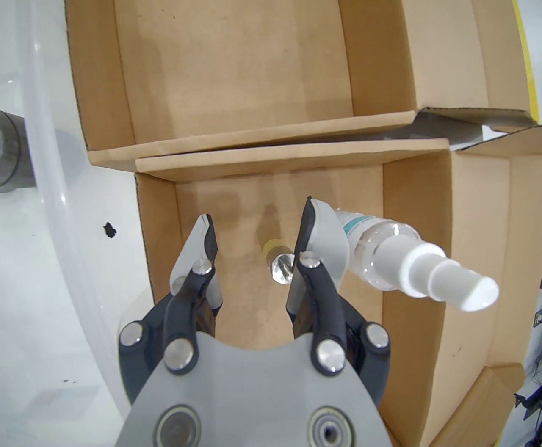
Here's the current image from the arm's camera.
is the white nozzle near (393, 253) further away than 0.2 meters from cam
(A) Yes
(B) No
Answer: (B)
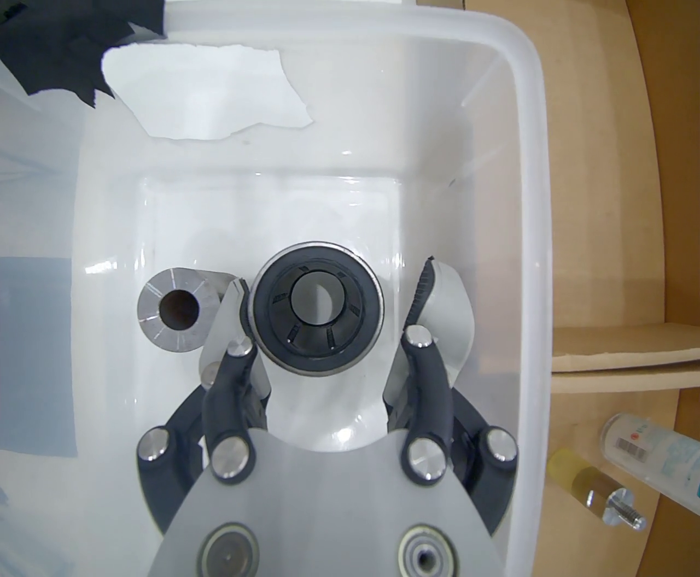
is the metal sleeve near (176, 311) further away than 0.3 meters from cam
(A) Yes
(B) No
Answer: (B)
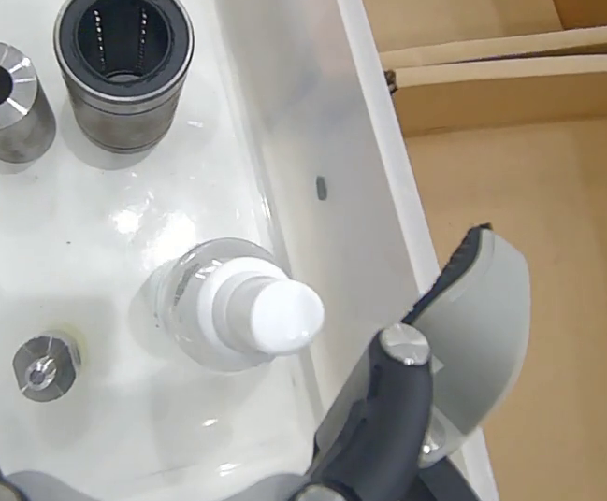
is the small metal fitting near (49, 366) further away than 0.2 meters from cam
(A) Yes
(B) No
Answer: (B)
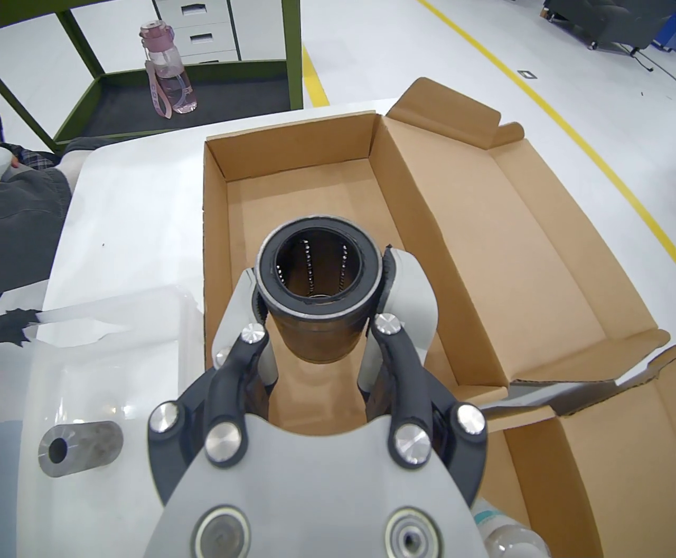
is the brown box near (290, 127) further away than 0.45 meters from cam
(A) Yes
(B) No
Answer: (B)
